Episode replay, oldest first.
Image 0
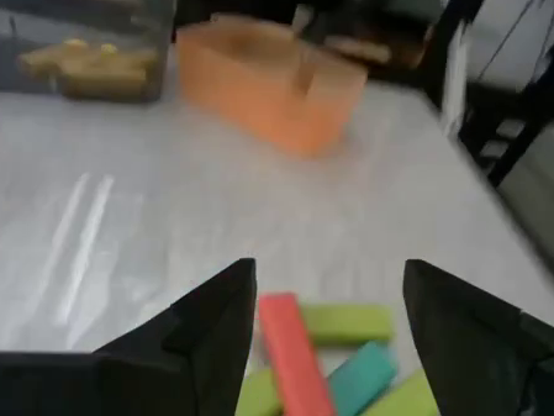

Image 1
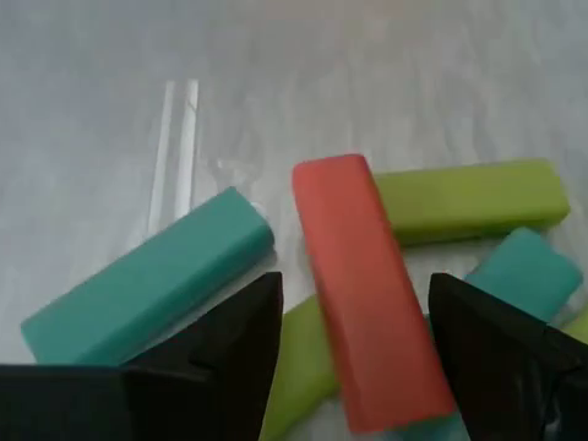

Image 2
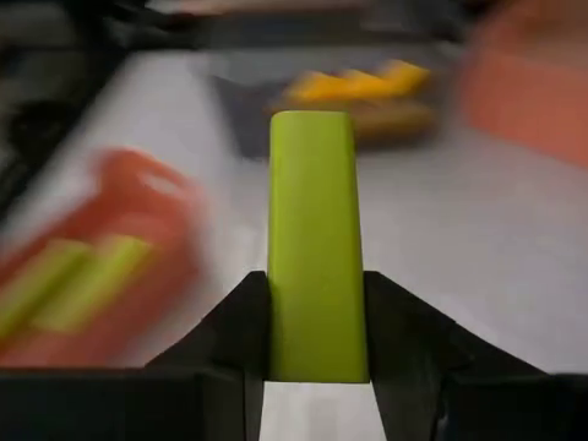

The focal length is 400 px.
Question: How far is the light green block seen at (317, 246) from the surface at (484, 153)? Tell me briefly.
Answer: Estimated: 27.1 centimetres.

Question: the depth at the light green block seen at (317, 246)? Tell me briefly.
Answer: About 10.0 centimetres.

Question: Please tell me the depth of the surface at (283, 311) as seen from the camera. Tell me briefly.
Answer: Estimated at 9.3 centimetres.

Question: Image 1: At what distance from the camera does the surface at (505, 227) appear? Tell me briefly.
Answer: 13.0 centimetres or so.

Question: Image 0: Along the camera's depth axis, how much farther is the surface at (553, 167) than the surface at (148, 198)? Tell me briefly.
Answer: Estimated 199.7 centimetres.

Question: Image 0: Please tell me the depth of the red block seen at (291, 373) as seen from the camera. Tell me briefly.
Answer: 21.2 centimetres from the camera.

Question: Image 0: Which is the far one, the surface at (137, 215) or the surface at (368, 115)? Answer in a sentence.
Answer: I'd go with the surface at (368, 115).

